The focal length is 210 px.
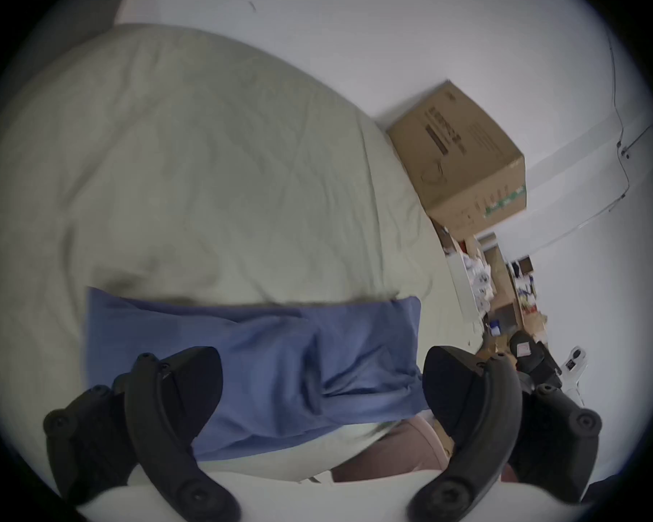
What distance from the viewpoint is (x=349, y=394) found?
0.711ft

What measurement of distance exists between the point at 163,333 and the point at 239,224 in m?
0.146

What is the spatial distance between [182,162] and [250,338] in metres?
0.225

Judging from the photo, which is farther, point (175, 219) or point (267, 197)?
point (267, 197)

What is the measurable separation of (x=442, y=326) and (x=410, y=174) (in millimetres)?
694

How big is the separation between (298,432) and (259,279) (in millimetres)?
175

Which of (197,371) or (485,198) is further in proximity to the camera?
(485,198)

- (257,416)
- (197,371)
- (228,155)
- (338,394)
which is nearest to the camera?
(197,371)

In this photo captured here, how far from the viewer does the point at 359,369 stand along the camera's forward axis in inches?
9.41

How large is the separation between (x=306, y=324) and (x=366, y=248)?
0.680 feet

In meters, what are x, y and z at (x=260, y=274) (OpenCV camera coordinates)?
(-0.075, 0.015, 0.224)

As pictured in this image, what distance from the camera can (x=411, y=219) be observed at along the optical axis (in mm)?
614

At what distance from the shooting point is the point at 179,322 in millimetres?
141

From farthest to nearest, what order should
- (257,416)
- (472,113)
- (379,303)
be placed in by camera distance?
(472,113)
(379,303)
(257,416)

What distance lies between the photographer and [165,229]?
0.542 feet

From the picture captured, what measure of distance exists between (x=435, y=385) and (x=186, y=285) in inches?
8.18

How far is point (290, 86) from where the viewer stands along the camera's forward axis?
45.9 cm

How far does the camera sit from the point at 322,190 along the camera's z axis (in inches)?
13.96

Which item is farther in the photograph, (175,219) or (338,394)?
(338,394)

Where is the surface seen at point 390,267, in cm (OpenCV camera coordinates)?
(13.4, 1.3, 41.6)

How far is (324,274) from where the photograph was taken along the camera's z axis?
28.8cm

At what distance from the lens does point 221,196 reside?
221 millimetres

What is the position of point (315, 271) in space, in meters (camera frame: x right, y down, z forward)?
(-0.015, 0.015, 0.279)
